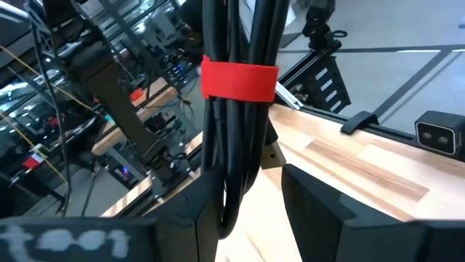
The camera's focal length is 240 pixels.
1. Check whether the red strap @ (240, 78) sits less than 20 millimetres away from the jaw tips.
Nope
